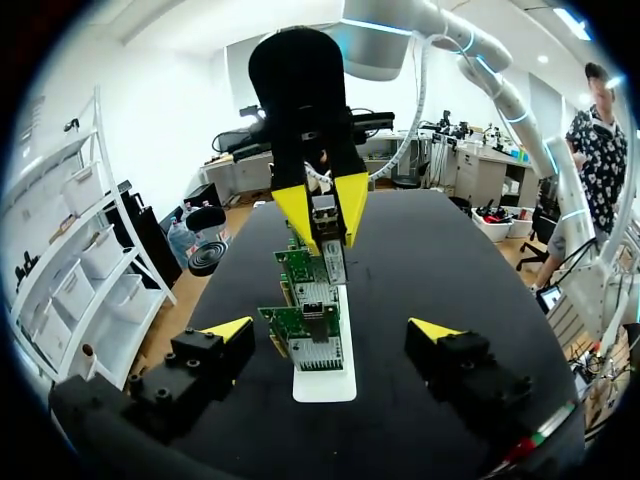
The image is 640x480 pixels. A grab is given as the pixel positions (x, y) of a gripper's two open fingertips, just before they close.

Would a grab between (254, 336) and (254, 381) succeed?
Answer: No

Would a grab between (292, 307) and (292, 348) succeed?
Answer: Yes

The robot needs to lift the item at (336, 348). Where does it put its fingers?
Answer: [[256, 333], [351, 320]]

